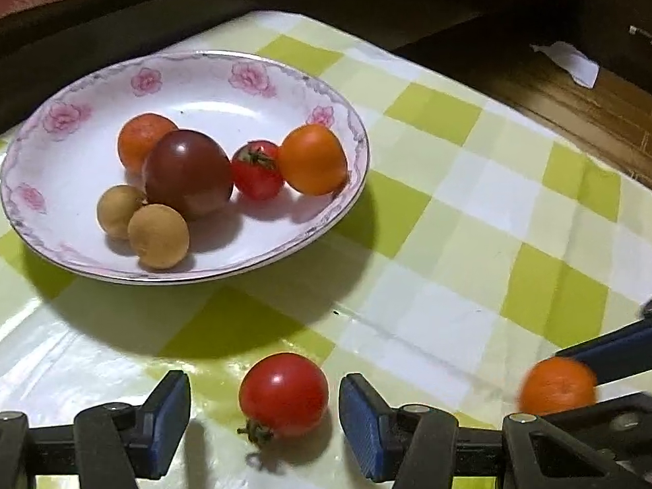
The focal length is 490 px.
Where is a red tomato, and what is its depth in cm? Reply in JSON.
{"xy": [284, 395], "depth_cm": 14.9}
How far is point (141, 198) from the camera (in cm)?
20.7
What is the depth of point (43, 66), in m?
0.277
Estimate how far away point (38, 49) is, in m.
0.268
